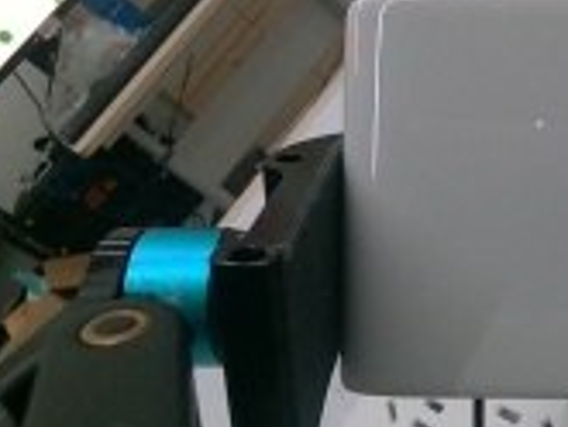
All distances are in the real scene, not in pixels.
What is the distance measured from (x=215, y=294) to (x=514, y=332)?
0.125ft

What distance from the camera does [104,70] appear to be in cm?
168.1

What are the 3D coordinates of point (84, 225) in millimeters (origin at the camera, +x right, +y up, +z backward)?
(-690, -39, -2919)

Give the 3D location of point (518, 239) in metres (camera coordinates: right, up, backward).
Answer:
(0.029, -0.003, -0.091)

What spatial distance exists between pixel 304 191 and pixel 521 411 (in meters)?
0.104

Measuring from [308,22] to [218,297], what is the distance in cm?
196.3

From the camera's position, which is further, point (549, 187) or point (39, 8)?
point (39, 8)

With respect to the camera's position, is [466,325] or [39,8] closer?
[466,325]

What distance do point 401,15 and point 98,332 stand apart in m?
0.052

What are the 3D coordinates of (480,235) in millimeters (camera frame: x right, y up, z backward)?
(25, -3, -92)

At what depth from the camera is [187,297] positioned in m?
0.085

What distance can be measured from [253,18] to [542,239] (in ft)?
8.476

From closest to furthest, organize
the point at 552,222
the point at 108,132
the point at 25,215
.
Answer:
the point at 552,222 < the point at 108,132 < the point at 25,215

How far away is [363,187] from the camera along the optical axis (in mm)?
97

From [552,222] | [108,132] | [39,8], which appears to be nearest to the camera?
[552,222]

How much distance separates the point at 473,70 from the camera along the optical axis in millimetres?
92

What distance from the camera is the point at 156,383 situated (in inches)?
2.64

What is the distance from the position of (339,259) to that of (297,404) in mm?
24

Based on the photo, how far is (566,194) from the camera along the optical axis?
0.090 meters

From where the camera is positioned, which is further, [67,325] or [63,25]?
[63,25]

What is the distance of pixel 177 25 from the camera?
5.002 feet

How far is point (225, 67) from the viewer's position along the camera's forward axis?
2597 millimetres

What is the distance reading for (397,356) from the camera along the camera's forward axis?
0.313 feet
